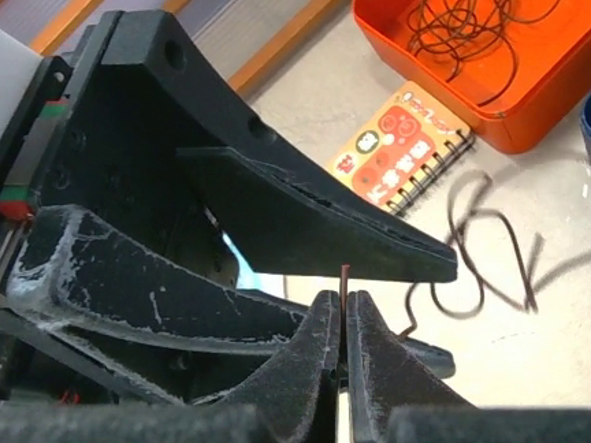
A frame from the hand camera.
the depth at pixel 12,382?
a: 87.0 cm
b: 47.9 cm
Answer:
b
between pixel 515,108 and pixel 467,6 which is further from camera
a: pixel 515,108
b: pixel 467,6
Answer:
b
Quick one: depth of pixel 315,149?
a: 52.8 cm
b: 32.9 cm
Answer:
a
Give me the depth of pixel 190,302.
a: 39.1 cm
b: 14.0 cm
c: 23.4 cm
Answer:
b
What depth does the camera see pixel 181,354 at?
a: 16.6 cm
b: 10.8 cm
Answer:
a
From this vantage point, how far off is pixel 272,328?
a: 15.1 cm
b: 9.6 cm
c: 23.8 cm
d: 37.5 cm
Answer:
a
